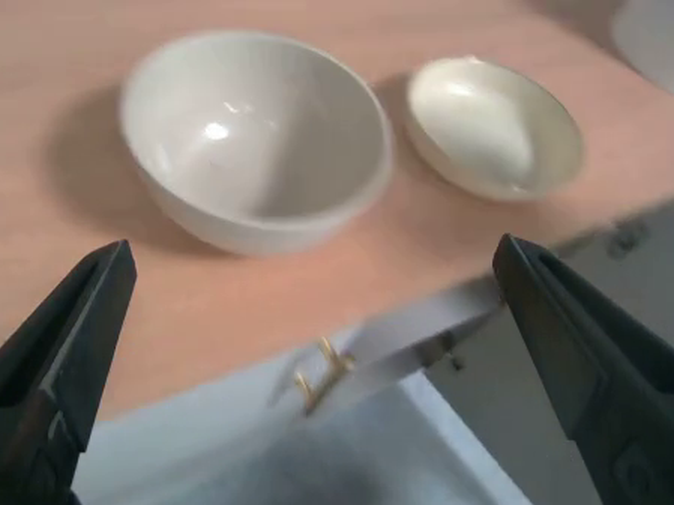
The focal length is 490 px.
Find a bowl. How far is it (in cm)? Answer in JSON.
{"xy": [494, 133], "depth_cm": 40.8}
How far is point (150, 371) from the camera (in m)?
0.264
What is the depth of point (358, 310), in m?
0.309
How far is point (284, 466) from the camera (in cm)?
91.0
